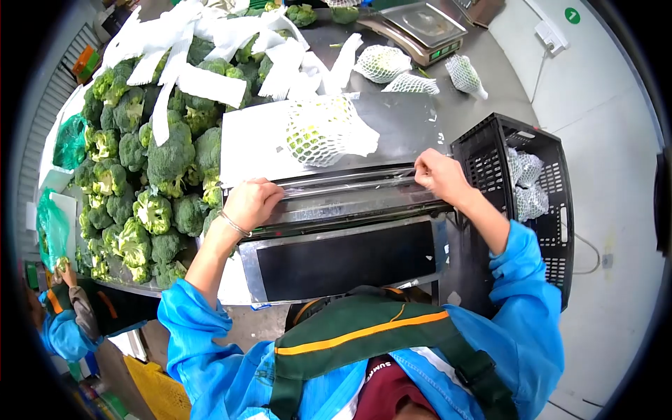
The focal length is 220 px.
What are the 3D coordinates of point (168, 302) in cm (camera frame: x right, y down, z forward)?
(-23.2, 13.2, 19.2)

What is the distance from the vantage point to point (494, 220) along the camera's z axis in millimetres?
293

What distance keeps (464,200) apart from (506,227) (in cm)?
9.2

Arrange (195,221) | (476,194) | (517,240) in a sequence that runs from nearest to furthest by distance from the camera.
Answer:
(517,240)
(476,194)
(195,221)

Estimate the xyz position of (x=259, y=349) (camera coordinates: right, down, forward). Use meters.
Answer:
(-0.120, 0.209, 0.238)

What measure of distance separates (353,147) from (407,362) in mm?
283

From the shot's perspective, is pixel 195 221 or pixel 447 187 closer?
pixel 447 187

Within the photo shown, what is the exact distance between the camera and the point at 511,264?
24.6 centimetres

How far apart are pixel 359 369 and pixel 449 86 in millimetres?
902

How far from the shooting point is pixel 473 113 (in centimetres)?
72.2

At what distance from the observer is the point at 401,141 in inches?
16.80

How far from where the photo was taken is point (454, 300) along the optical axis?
21.87 inches

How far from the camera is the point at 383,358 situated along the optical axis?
0.618 ft

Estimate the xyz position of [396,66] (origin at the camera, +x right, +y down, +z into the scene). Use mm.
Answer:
(163, -422, 554)

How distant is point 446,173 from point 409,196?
14.7cm

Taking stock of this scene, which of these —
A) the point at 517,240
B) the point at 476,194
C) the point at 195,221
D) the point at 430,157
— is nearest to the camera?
the point at 517,240

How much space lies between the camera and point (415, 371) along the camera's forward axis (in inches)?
5.92

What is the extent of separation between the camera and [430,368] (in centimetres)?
15.3

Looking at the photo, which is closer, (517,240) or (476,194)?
(517,240)

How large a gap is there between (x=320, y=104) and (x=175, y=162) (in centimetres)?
32.4

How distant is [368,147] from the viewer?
0.32 metres

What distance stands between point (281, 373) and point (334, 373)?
0.06 m
